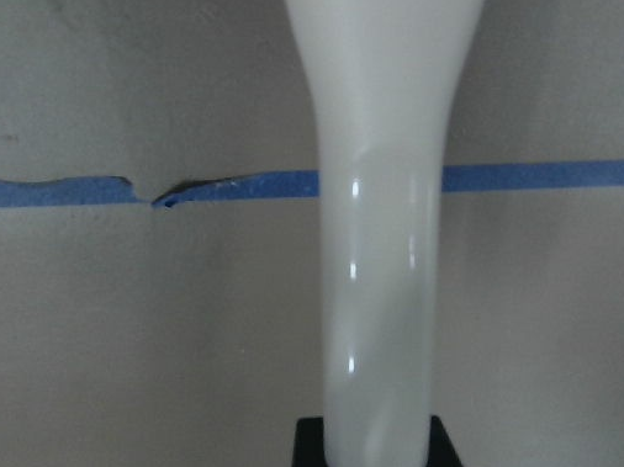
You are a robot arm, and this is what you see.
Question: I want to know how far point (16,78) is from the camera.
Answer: It's 15.5 cm away.

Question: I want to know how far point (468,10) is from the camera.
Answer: It's 11.5 cm away.

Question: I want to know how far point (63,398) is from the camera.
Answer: It's 23.5 cm away.

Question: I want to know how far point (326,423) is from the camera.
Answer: It's 13.4 cm away.

